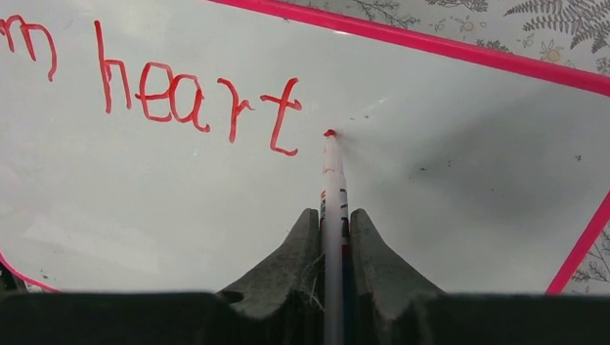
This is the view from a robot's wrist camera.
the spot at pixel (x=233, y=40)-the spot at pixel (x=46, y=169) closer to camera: The spot at pixel (x=233, y=40)
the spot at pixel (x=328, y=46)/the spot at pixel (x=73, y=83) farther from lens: The spot at pixel (x=73, y=83)
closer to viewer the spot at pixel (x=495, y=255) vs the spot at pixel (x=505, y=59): The spot at pixel (x=505, y=59)
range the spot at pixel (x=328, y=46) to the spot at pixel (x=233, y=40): 2 in
